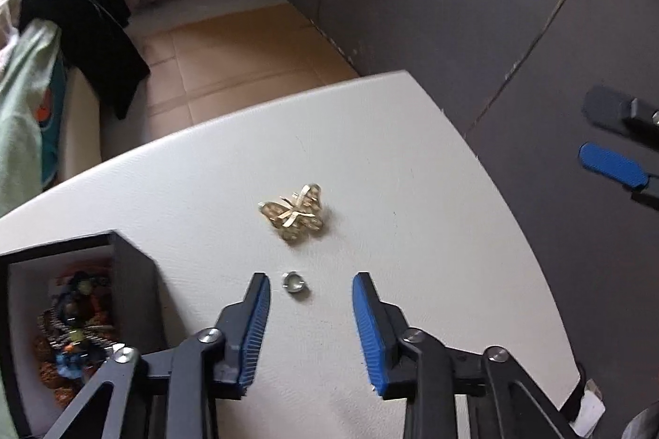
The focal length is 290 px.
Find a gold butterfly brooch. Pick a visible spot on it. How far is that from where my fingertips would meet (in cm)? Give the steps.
Where the fingertips would meet: at (308, 281), depth: about 13.1 cm
Gold butterfly brooch: at (295, 215), depth: about 18.1 cm
Ahead = object depth - fingertip depth = 18.1 - 13.1 = 5.0 cm
Right of the fingertips: about -0.8 cm
Down from the fingertips: about -2.9 cm
Straight-line distance = sqrt(ahead^2 + right^2 + down^2) = sqrt(5.0^2 + (-0.8)^2 + (-2.9)^2) = 5.8 cm
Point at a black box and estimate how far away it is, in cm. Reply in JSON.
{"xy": [141, 281], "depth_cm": 13.3}
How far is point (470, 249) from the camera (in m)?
0.188
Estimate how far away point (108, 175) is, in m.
0.181
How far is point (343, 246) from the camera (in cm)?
18.2
